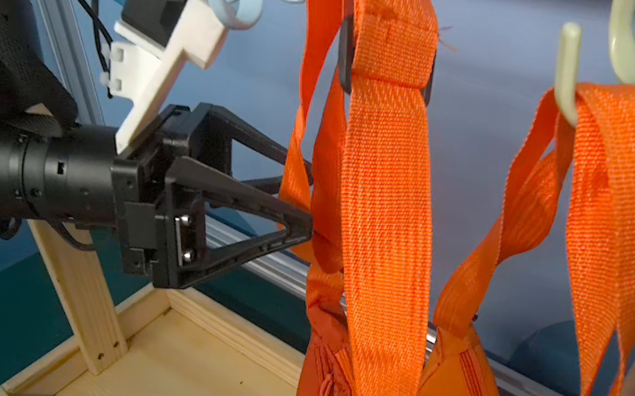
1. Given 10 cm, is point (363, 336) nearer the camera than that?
No
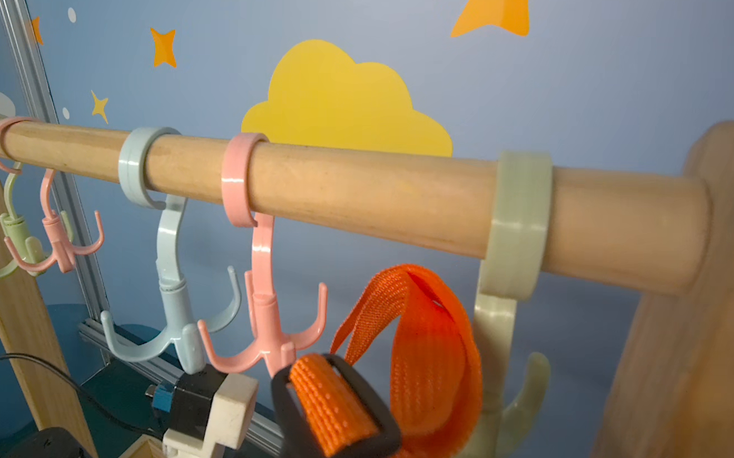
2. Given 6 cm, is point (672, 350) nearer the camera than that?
No
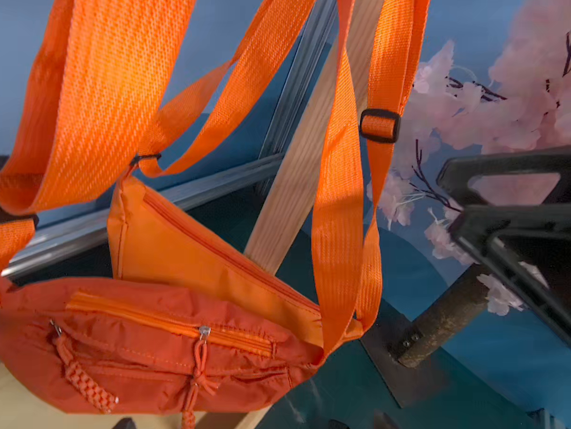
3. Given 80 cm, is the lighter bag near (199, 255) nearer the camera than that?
Yes
